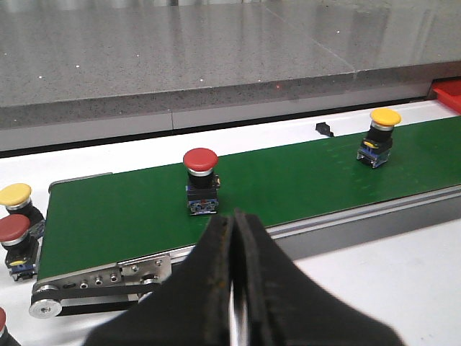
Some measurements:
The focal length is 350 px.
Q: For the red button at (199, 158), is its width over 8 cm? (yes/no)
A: No.
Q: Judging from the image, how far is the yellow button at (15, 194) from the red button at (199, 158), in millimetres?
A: Roughly 243 mm.
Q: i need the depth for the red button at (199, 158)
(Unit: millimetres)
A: Roughly 375 mm.
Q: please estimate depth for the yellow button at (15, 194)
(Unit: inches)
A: Roughly 17.2 in.
